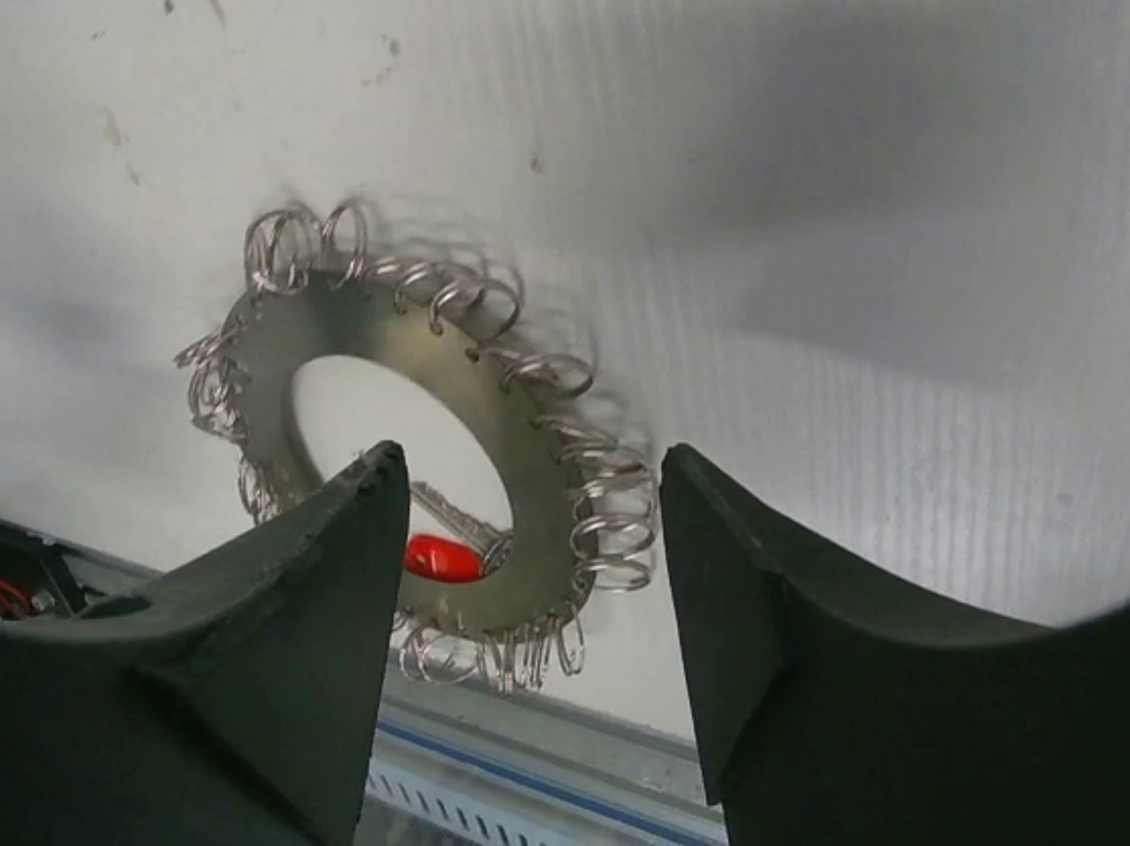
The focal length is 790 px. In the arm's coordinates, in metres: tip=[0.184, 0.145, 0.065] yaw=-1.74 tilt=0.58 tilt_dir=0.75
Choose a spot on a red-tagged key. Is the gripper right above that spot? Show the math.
Red-tagged key: pixel (443, 560)
Where the gripper would land: (635, 340)
Gap right in the picture: about -0.062 m
Gap up in the picture: about -0.100 m
Picture right, in the arm's axes = (cos(yaw), sin(yaw)) = (cos(-1.74), sin(-1.74)) = (-0.168, -0.986)
Picture up, in the arm's axes = (-sin(yaw), cos(yaw)) = (0.986, -0.168)
Move = gap right * picture right + gap up * picture up = -0.062 * (-0.168, -0.986) + (-0.100) * (0.986, -0.168) = (-0.088, 0.078) m
Goal = tip + move = (0.184, 0.145) + (-0.088, 0.078) = (0.096, 0.223) m
Length of the move = sqrt((-0.088)^2 + 0.078^2) = 0.118 m
Lined up (within 0.02 m)? 0.118 >= 0.02, so no
